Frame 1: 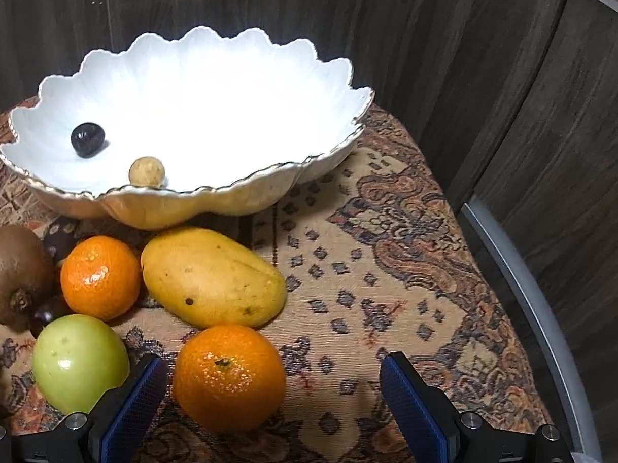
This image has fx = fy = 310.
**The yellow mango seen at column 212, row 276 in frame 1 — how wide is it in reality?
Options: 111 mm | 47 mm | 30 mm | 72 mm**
47 mm

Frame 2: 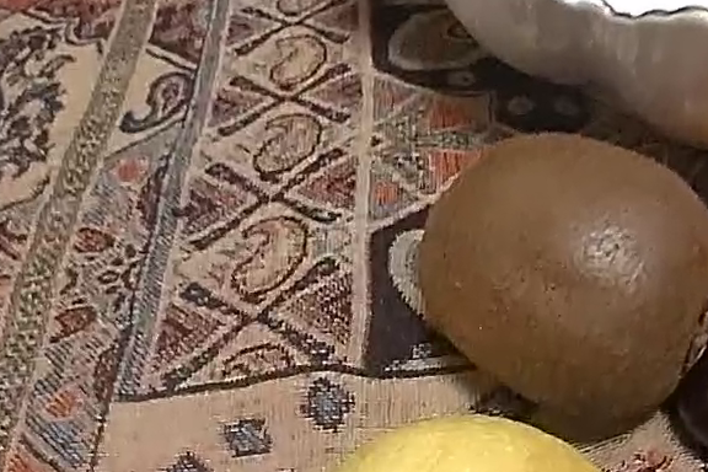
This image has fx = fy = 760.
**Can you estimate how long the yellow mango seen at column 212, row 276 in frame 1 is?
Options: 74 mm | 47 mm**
74 mm

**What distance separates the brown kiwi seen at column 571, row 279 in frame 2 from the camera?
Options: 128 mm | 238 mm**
128 mm

